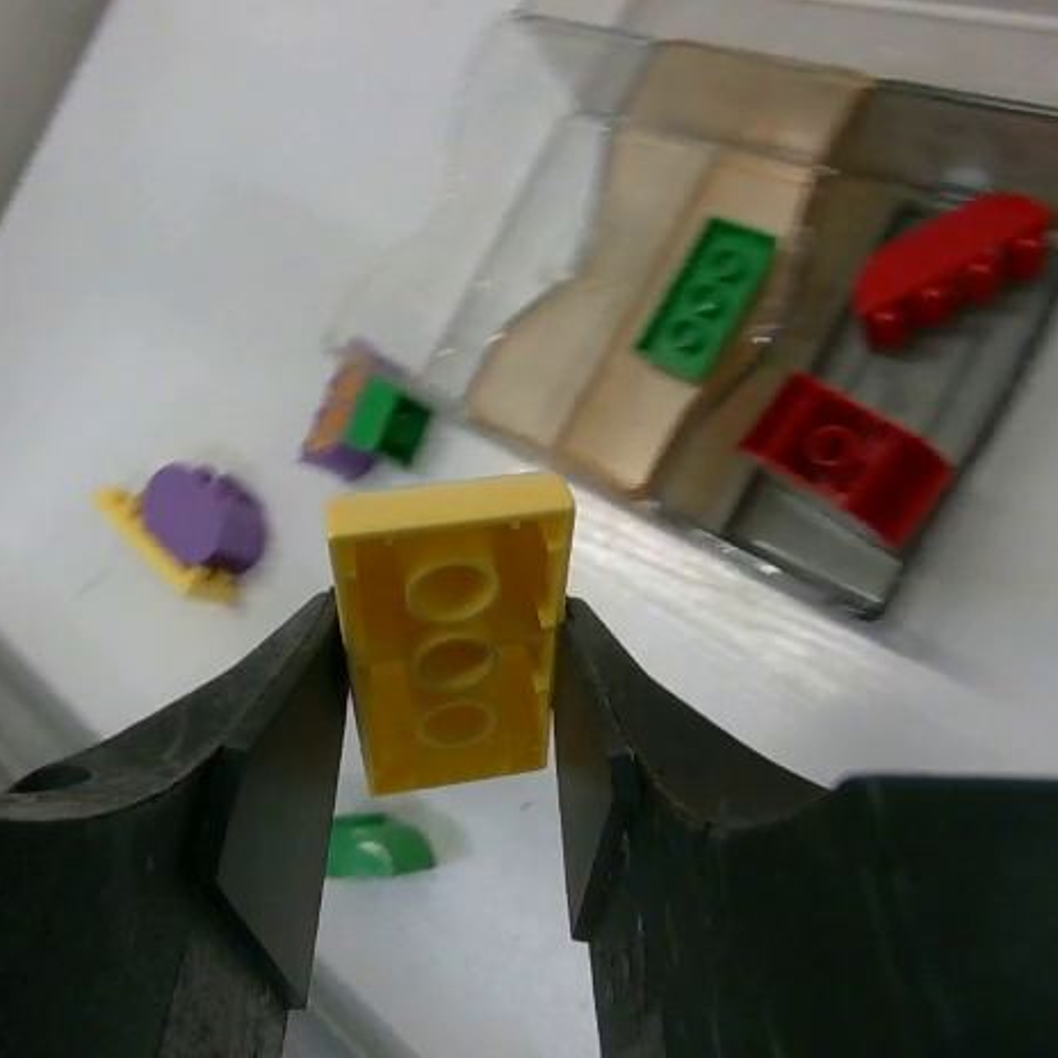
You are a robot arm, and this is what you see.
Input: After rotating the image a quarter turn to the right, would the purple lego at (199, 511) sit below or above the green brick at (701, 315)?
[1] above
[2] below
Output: 1
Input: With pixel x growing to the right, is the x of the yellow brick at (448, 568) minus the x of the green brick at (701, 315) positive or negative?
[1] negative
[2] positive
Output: 1
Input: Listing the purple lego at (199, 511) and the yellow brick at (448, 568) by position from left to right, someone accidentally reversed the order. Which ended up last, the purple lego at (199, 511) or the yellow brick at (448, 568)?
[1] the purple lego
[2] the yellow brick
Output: 1
